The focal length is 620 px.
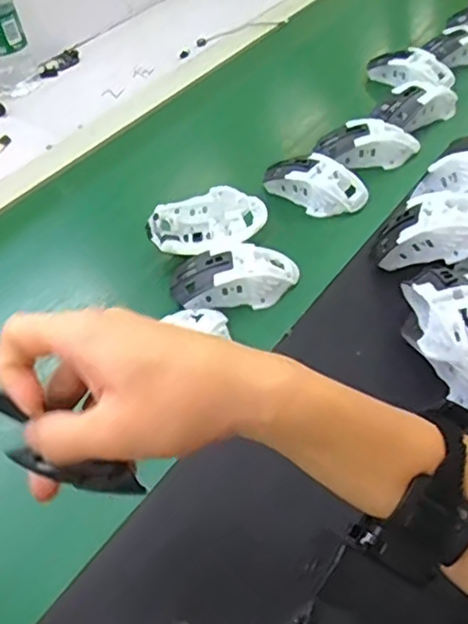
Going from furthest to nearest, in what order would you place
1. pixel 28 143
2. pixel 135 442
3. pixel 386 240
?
1. pixel 28 143
2. pixel 386 240
3. pixel 135 442

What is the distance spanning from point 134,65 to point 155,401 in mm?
811

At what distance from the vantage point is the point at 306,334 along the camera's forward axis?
1.675 ft

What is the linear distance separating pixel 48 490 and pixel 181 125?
1.491 meters

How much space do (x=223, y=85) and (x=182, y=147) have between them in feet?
0.779

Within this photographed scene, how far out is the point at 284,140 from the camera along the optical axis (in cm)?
167.4

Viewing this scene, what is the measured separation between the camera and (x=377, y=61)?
0.806 metres

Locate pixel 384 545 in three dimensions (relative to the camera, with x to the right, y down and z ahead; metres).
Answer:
(0.074, 0.114, 0.314)

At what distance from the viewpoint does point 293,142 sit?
5.473ft

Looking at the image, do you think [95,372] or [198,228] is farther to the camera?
[198,228]

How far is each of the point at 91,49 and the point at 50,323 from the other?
2.840ft

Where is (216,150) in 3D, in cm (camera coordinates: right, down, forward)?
(-5.0, -45.6, 173.9)

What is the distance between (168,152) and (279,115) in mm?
336

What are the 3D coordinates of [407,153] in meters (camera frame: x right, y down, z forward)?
(0.192, -0.176, 0.676)

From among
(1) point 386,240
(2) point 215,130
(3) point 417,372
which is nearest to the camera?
(3) point 417,372

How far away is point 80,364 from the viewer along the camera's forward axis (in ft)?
0.930

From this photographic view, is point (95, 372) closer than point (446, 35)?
Yes

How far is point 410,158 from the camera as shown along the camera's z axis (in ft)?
2.250

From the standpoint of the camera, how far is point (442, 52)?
80.2 cm

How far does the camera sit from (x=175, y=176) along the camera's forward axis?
179.8 cm

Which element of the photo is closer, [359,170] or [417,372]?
[417,372]

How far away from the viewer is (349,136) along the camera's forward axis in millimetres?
667

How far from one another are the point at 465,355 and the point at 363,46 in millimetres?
1133
